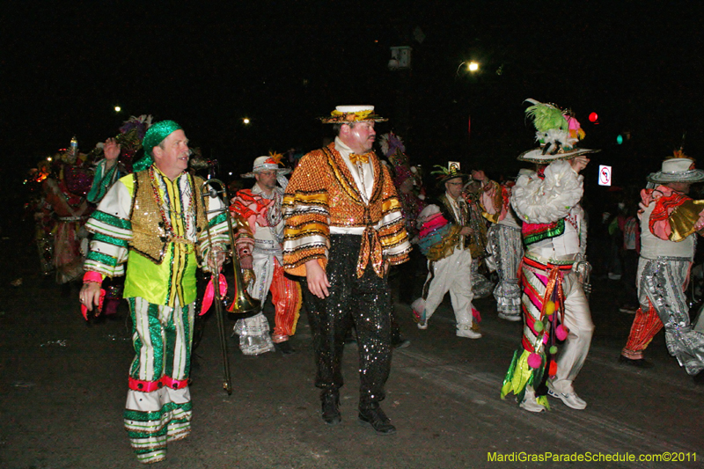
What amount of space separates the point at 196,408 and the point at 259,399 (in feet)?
1.62

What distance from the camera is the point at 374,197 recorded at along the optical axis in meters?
4.00

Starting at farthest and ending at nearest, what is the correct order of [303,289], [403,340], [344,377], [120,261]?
[403,340], [344,377], [303,289], [120,261]

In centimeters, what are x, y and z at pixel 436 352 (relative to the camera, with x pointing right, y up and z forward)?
(90, -127, 623)

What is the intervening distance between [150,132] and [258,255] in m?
2.56

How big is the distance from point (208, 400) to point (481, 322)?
429 centimetres

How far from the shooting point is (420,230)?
733 centimetres

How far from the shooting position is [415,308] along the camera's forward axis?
7289mm

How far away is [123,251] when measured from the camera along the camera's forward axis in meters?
3.61

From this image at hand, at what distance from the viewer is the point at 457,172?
732 cm

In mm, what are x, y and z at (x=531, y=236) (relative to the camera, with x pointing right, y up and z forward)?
(1444, -14, 4680)

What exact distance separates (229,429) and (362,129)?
230 cm

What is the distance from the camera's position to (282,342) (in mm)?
6176

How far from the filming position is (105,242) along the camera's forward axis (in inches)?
140

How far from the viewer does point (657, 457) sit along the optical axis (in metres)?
3.77

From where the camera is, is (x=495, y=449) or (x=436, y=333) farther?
(x=436, y=333)

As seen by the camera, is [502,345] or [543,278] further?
[502,345]

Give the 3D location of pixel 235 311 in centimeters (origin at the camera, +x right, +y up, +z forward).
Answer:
(-80, -53, 398)

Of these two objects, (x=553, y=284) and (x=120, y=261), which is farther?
(x=553, y=284)

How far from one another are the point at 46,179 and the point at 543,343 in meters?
8.06

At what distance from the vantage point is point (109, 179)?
516cm

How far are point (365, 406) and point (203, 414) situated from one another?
4.14 ft

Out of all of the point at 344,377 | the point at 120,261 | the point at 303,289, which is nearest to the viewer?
the point at 120,261
